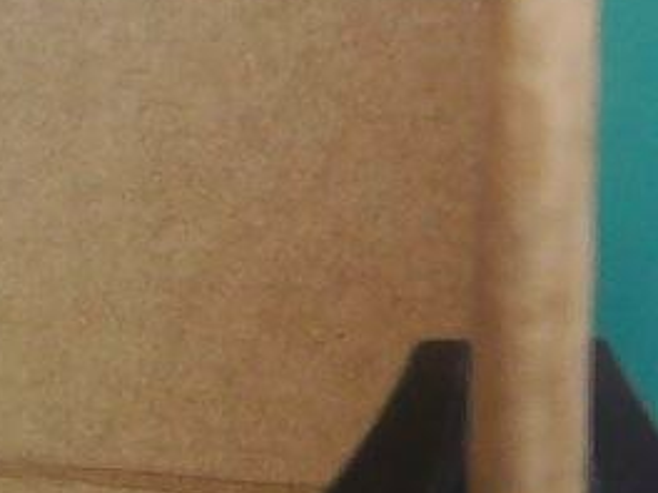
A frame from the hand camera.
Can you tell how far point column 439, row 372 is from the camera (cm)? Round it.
11cm

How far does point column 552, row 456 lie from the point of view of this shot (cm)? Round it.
8cm

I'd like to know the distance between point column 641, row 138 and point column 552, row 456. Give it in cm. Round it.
42cm

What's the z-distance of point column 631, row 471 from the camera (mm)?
93mm

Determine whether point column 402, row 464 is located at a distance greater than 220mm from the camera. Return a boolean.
false

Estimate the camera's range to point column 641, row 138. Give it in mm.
485mm

